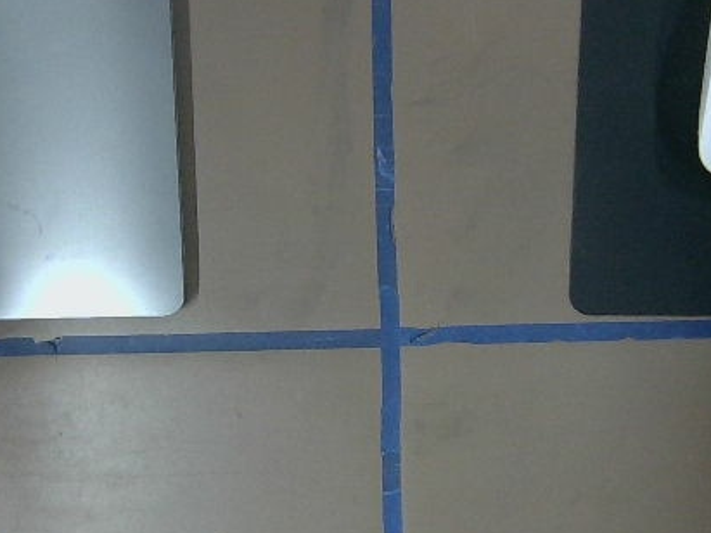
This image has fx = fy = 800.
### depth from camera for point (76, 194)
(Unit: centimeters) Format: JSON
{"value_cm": 41}

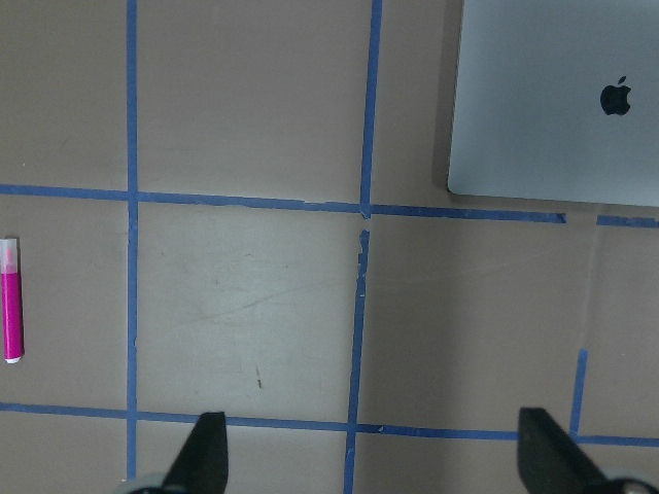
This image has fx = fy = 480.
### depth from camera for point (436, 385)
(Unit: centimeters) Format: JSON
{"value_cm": 51}

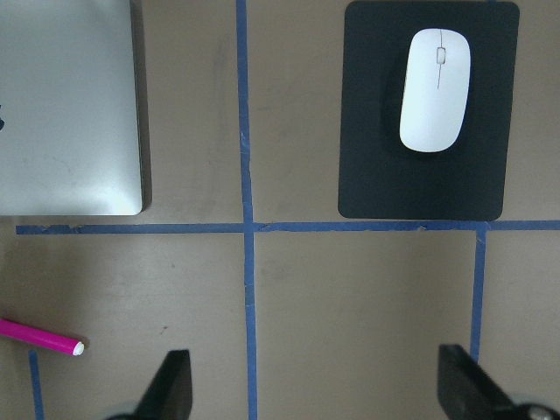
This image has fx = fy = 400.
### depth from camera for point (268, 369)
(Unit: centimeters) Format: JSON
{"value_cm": 44}

